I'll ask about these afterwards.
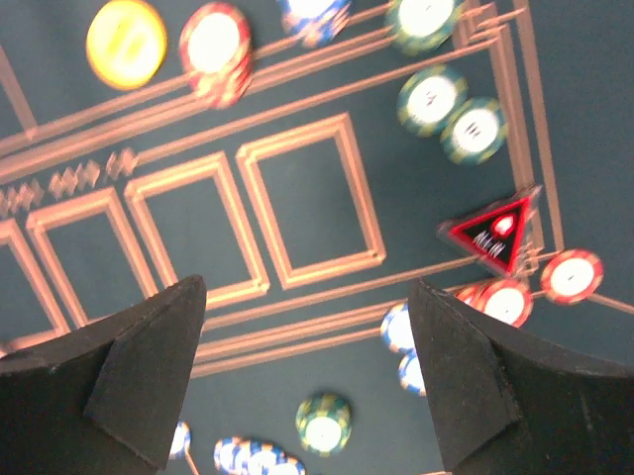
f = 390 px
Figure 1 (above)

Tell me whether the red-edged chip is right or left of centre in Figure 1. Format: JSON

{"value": "right"}

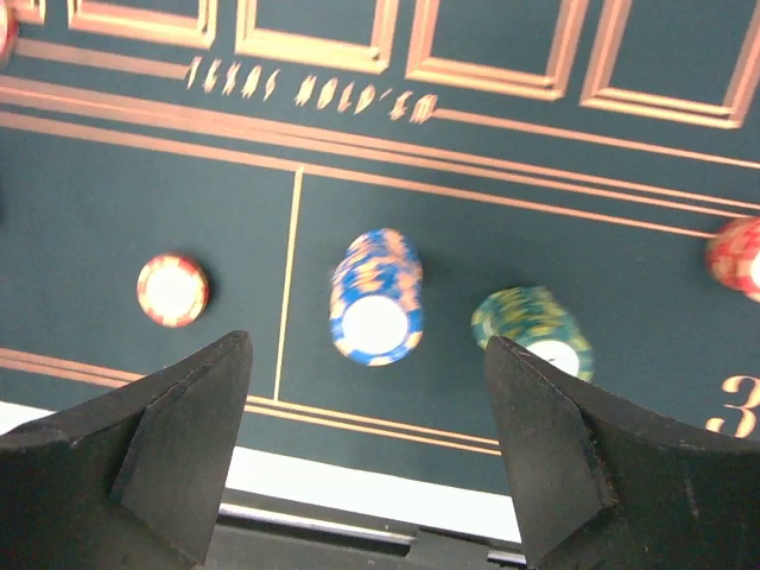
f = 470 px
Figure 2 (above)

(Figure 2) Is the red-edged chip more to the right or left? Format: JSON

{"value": "left"}

